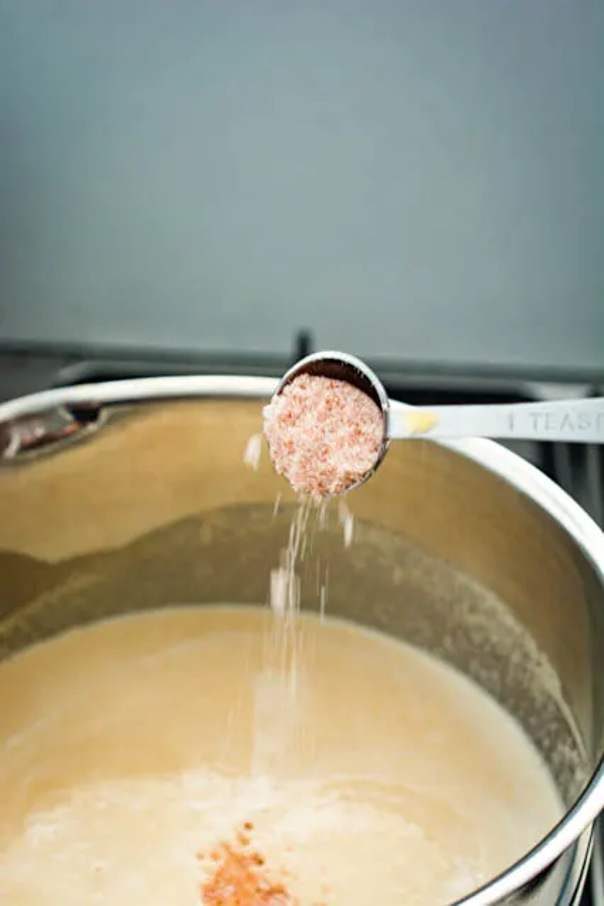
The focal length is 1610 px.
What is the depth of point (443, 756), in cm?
42.6
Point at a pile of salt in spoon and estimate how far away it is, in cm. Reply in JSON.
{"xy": [323, 435], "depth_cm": 35.5}
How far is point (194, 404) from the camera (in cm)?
42.2
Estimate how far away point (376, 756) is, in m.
0.425
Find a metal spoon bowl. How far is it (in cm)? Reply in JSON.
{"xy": [352, 377], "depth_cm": 35.0}
